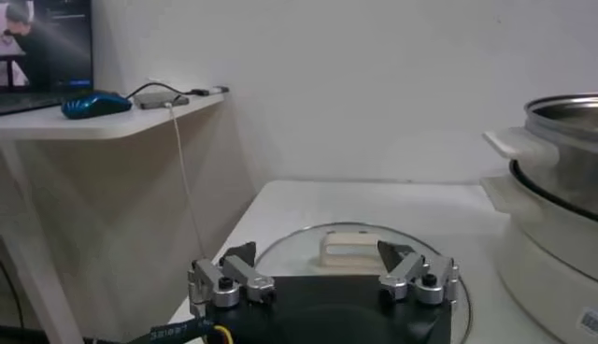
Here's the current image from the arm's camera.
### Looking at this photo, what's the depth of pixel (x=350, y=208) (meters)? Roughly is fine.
0.59 m.

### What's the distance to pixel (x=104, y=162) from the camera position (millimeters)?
838 mm.

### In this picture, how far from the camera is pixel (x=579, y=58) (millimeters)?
552 mm.

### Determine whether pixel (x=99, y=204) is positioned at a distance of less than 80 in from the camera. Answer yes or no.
Yes.

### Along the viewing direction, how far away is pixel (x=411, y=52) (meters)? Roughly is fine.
0.60 m.

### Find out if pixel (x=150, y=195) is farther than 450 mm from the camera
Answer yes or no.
Yes.

